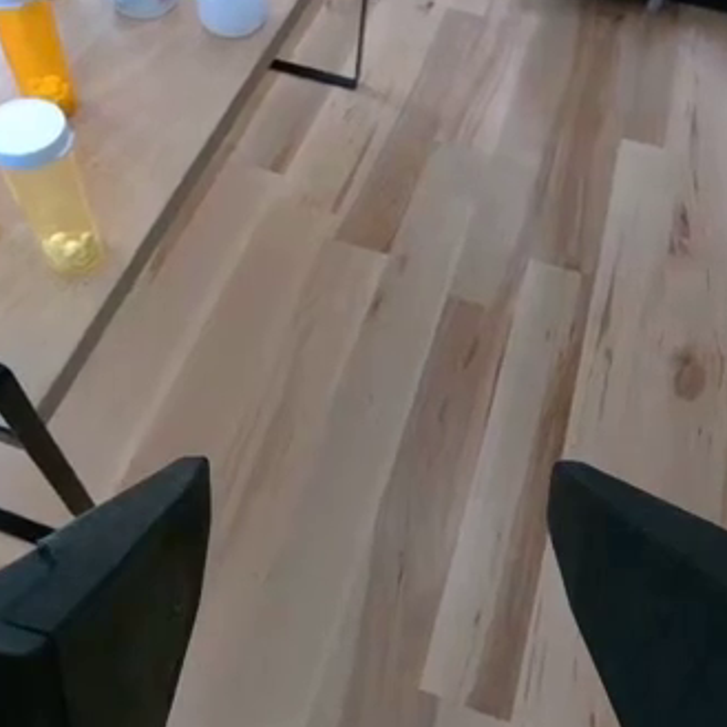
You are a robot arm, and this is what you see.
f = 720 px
If I stand where the camera is, which way do I move my hand to go from the white bottle at (233, 14) to the yellow bottle at (27, 140), right or left?
left

Which side of the white bottle at (233, 14), right or left, should a spoon go if it must sit between the white bottle at (233, 14) and the yellow bottle at (27, 140) in the picture?
left

